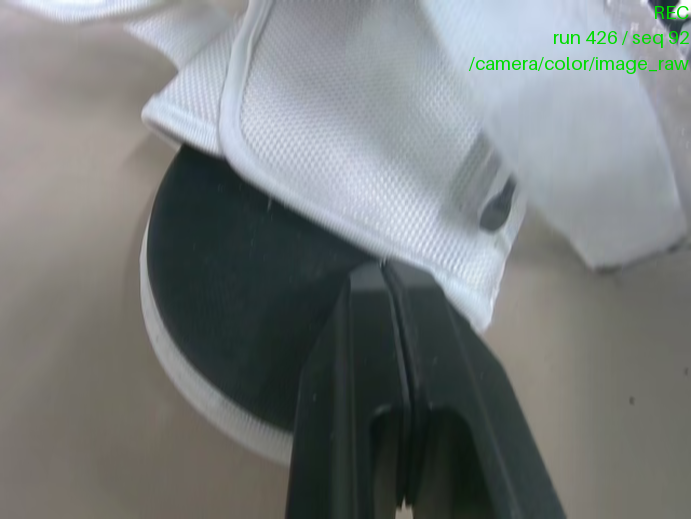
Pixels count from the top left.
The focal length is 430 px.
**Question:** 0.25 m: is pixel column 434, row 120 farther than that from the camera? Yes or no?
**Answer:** no

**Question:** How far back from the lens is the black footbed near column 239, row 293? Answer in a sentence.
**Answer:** Looking through the camera, the black footbed near column 239, row 293 is about 0.100 m away.

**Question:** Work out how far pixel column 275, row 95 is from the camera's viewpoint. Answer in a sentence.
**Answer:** Along the camera's viewing axis, pixel column 275, row 95 is 0.109 m out.

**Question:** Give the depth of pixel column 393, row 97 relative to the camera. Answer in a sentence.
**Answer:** From the lens, pixel column 393, row 97 is about 0.111 m away.

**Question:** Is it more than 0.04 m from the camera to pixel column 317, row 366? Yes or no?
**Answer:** yes

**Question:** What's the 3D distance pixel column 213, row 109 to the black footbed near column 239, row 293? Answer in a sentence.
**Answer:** Measured point to point, pixel column 213, row 109 and the black footbed near column 239, row 293 are 0.050 m apart.

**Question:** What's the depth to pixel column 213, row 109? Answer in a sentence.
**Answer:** Pixel column 213, row 109 has a depth from the camera of 0.112 m.

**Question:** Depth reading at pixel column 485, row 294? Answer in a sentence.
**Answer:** Pixel column 485, row 294 appears at a camera distance of 0.105 m.

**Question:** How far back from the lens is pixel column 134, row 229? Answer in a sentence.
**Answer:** From the lens, pixel column 134, row 229 is about 0.136 m away.

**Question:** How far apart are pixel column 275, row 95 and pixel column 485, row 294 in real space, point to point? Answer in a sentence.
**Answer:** The actual distance between pixel column 275, row 95 and pixel column 485, row 294 is close to 0.073 m.

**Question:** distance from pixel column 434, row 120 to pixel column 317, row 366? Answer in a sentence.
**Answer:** Between pixel column 434, row 120 and pixel column 317, row 366, the distance is 0.075 m.

